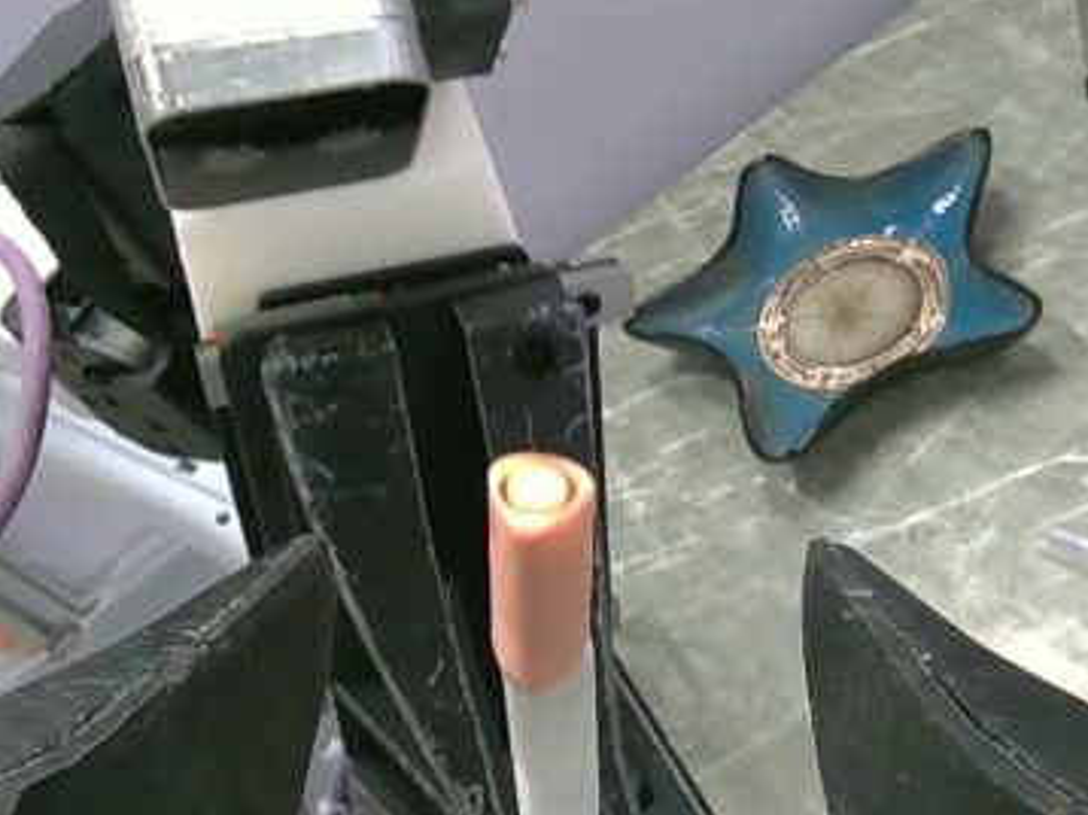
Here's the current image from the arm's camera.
Set the gripper width for the orange cap: how wide is it? Give it in centimeters. Answer: 1.2
How far back from the lens is the orange cap? Give it in centimeters. Answer: 13.4
